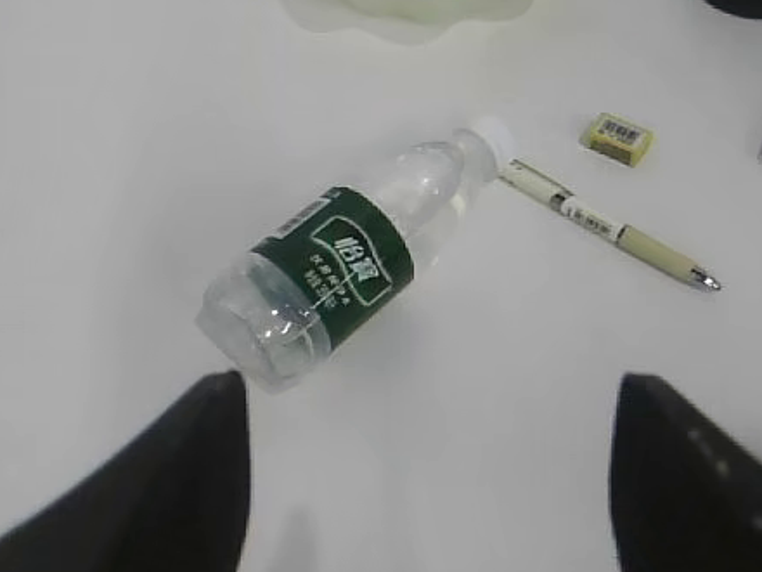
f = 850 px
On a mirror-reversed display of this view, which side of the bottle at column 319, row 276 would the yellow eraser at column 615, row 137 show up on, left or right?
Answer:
left
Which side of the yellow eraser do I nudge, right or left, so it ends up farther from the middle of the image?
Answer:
left
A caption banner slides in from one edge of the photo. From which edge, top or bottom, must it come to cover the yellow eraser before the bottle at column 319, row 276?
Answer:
top
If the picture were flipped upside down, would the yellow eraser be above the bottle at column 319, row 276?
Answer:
no
